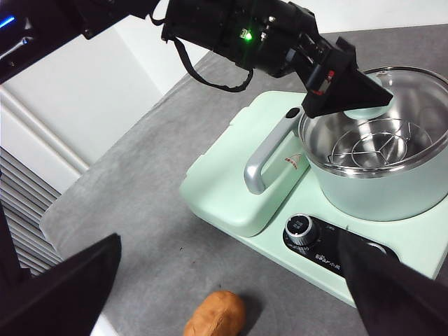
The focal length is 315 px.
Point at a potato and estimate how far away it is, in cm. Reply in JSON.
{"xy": [216, 313], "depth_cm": 37.5}
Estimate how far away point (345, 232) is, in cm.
36.2
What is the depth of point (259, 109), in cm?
54.5
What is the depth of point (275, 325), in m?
0.385
